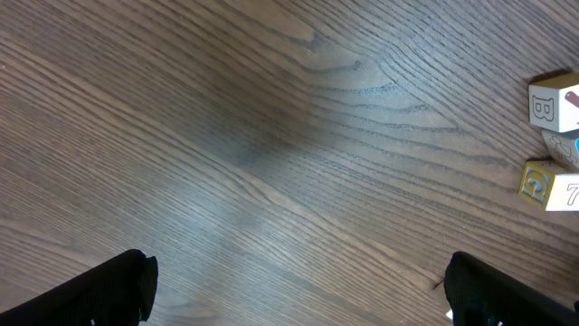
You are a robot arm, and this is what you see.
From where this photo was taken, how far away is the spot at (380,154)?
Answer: 9.4 inches.
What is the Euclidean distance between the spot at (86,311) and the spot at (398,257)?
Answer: 10.2 inches.
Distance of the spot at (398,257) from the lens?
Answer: 10.8 inches.
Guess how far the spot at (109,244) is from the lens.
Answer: 11.1 inches.
